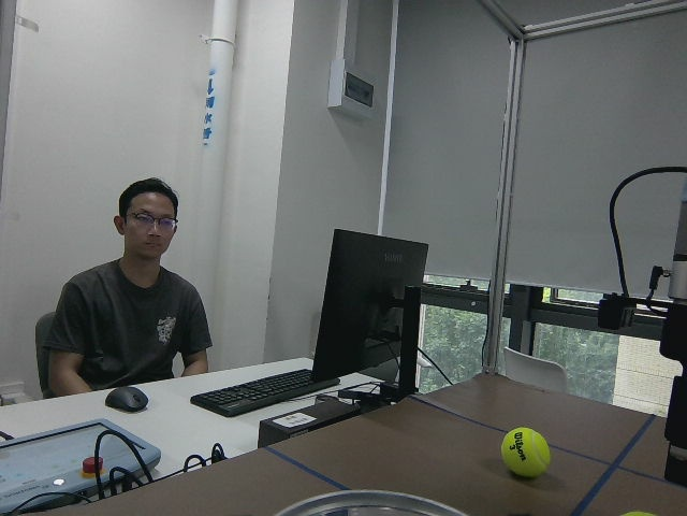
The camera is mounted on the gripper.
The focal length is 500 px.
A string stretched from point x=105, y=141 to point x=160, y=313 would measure one hundred five centimetres.
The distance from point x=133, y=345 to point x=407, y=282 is eighty-nine centimetres.
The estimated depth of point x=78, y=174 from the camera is two hundred seventeen centimetres.
